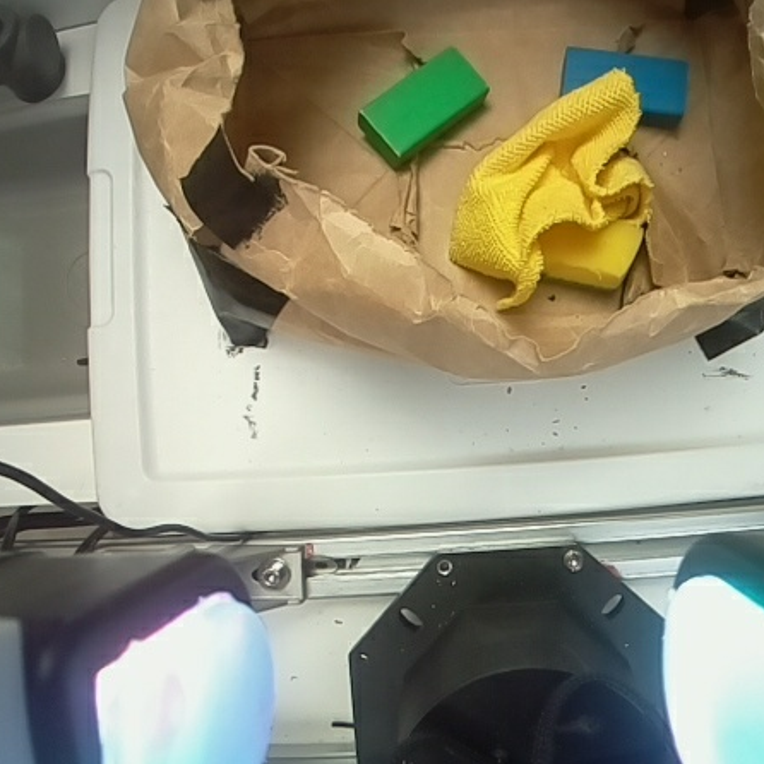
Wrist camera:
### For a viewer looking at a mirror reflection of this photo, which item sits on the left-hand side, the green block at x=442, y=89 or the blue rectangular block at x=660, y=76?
the blue rectangular block

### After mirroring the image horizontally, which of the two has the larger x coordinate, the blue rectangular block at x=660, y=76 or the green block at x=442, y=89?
the green block

